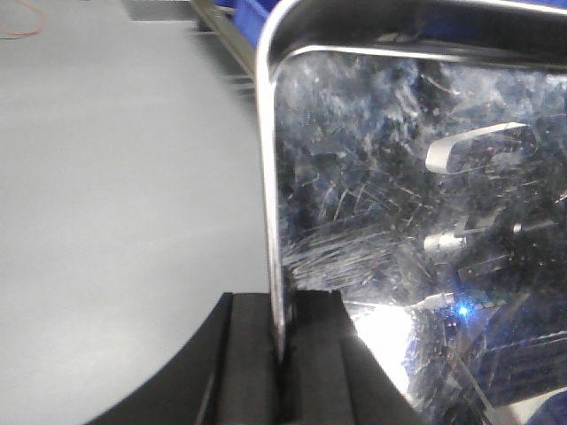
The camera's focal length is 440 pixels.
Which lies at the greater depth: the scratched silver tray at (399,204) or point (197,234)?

point (197,234)

